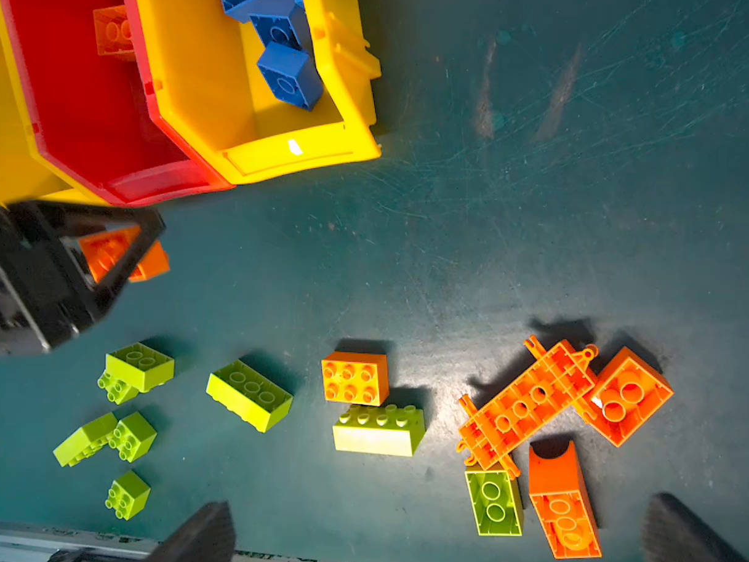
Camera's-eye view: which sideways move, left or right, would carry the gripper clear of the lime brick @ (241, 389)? Right
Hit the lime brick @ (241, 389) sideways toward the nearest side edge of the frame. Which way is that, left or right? Left
